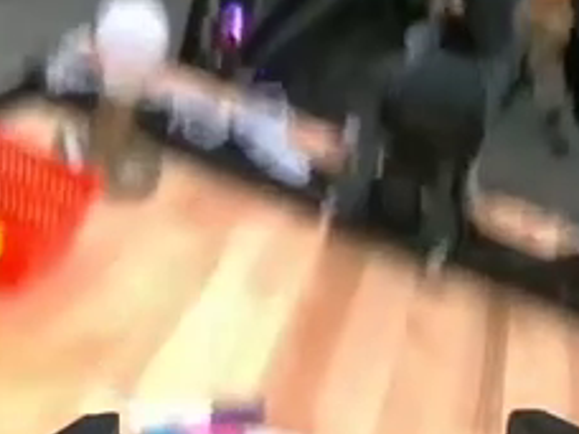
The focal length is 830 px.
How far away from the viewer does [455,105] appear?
26.81 inches

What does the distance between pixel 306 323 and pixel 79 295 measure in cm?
17.0

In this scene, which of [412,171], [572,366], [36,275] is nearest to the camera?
[36,275]

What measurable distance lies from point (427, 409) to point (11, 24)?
2914mm

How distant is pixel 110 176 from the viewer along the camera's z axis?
69.4cm

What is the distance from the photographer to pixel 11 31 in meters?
3.054

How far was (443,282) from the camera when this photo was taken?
2.418 ft

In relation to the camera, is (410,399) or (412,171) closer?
(410,399)

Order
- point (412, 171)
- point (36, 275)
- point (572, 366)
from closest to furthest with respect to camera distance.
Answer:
point (36, 275), point (572, 366), point (412, 171)

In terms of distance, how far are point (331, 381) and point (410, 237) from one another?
0.744 feet

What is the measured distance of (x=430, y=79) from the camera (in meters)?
0.678

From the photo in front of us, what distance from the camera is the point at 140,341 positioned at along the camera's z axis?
549mm

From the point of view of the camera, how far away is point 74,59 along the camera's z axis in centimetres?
83.2

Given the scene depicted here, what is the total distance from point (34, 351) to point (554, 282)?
46.9cm

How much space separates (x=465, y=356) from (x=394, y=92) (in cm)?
22.1

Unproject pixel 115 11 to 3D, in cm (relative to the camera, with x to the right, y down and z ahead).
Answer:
(-13.7, -15.9, 65.6)

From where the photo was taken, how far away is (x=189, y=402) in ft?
1.678

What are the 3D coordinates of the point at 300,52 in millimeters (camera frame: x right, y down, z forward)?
(5, -85, 446)

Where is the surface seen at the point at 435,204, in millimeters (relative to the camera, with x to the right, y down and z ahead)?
(130, -9, 753)

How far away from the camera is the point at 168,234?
670 mm

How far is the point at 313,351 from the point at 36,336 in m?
0.196

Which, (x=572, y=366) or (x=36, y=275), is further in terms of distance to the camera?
(x=572, y=366)
